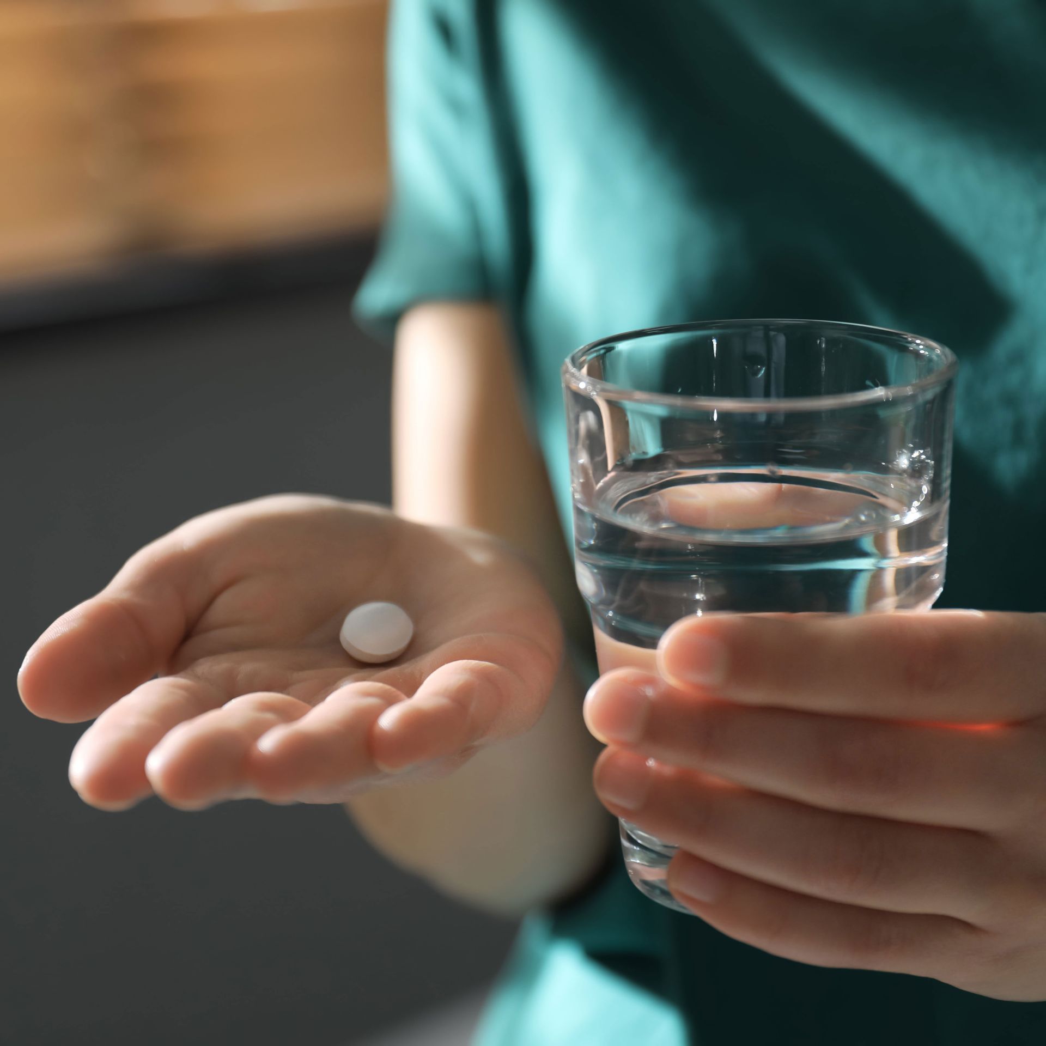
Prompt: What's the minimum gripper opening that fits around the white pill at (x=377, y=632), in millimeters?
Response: 13 millimeters.

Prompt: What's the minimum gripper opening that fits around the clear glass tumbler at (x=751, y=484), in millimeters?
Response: 81 millimeters.

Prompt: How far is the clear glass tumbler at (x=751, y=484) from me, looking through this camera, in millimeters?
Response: 335 millimeters.

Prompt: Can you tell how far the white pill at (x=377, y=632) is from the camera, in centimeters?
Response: 37.5 centimeters.

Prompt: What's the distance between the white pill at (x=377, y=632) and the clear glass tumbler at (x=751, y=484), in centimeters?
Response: 8.9 centimeters.

